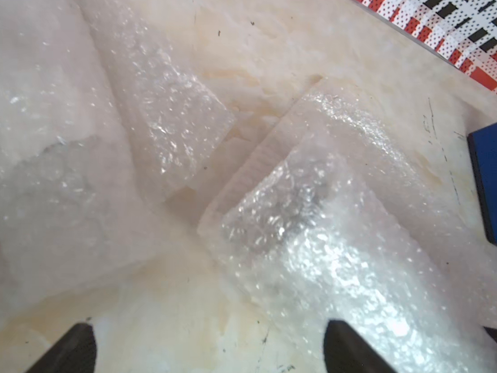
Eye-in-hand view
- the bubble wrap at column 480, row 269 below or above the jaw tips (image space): above
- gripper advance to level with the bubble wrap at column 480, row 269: 18.4 cm
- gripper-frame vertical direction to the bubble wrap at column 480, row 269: down
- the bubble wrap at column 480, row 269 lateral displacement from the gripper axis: right: 30.0 cm
